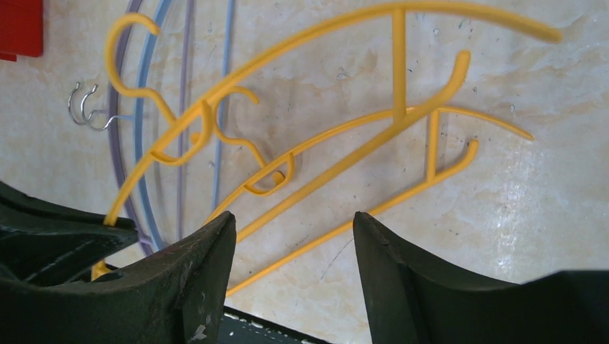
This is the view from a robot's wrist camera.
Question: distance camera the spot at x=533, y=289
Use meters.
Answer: 0.040 metres

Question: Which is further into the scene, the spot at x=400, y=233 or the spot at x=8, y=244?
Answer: the spot at x=400, y=233

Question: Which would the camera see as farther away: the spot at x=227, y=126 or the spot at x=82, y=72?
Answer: the spot at x=82, y=72

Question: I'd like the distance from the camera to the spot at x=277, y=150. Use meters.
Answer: 0.314 metres

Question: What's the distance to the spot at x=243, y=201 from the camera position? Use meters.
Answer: 0.336 metres

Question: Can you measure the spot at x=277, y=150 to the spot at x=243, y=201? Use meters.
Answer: 0.070 metres

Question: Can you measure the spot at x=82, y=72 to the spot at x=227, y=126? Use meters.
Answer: 0.238 metres

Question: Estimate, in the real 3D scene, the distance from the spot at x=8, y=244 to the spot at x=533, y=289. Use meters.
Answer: 0.280 metres

